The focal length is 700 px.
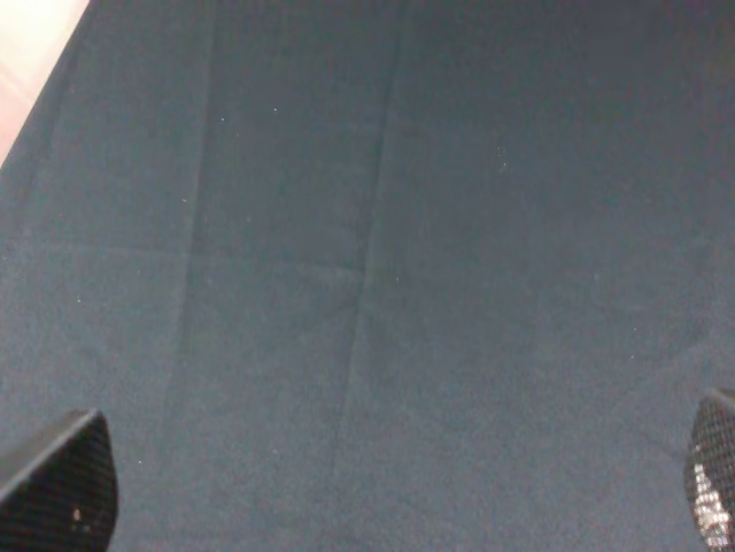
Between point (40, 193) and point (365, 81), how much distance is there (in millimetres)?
225

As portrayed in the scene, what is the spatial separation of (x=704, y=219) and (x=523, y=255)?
0.12 m

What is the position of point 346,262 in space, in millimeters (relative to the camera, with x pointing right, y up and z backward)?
(-12, 6, -416)

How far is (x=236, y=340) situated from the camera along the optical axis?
38.7cm

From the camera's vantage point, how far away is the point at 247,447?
0.36 m

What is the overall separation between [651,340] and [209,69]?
0.34 m

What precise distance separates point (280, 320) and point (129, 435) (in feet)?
0.32

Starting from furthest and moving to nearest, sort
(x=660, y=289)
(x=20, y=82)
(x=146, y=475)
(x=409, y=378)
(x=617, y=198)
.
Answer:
(x=20, y=82) > (x=617, y=198) > (x=660, y=289) > (x=409, y=378) > (x=146, y=475)

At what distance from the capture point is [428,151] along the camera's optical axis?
0.46 meters

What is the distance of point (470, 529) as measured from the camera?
0.34 m

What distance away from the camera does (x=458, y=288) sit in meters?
0.41

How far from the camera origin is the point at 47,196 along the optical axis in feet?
1.41

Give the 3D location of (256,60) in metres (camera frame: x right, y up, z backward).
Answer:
(-0.078, 0.150, -0.499)

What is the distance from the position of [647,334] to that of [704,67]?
23.3cm

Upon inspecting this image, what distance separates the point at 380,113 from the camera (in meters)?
0.48

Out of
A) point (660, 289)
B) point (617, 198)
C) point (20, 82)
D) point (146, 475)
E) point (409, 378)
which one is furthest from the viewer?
point (20, 82)

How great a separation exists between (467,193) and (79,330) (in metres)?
0.24

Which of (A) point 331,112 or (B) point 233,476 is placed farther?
(A) point 331,112

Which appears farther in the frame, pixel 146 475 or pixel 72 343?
pixel 72 343

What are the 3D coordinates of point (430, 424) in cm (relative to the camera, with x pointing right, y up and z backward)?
(3.3, -8.0, -36.8)

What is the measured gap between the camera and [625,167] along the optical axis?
464 mm

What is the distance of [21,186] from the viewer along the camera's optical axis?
0.43m
